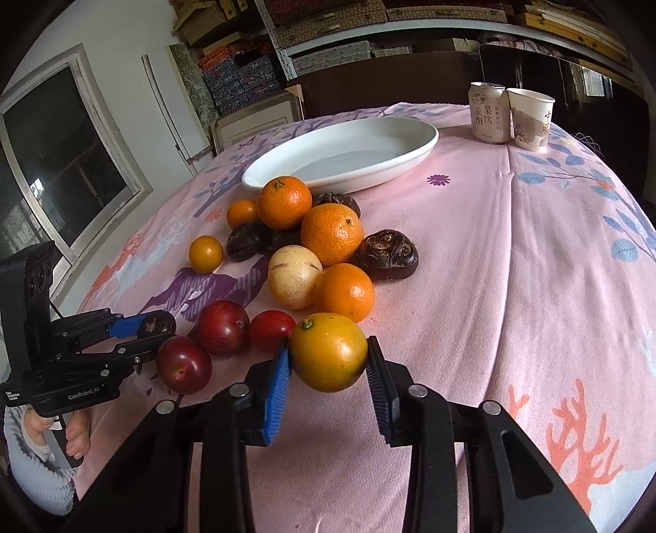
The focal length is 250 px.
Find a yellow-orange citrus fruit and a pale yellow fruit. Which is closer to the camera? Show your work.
Yellow-orange citrus fruit: at (328, 350), depth ≈ 9.1 cm
Pale yellow fruit: at (294, 276), depth ≈ 15.0 cm
Compare the depths: 9.1 < 15.0
Answer: yellow-orange citrus fruit
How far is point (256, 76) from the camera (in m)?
1.047
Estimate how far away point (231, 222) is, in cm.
25.1
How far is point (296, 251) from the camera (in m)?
0.157
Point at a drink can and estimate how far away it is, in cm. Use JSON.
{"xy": [487, 111], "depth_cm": 23.9}
